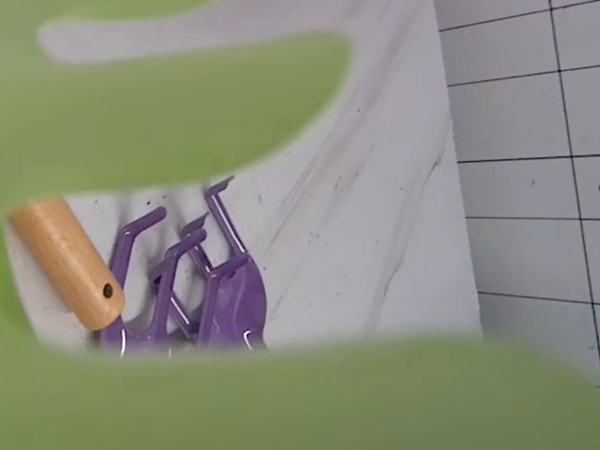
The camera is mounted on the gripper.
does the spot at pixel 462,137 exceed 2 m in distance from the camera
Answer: no
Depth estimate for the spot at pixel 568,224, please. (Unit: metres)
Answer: The estimated depth of the spot at pixel 568,224 from the camera is 0.772 m.
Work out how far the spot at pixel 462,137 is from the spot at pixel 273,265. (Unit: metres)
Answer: The distance separating the spot at pixel 462,137 and the spot at pixel 273,265 is roughly 0.414 m.
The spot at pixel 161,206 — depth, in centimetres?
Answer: In camera coordinates, the spot at pixel 161,206 has a depth of 32.5 cm.
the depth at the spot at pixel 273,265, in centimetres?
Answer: From the lens, the spot at pixel 273,265 is about 43.8 cm away.
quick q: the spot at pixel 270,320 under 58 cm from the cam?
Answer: yes
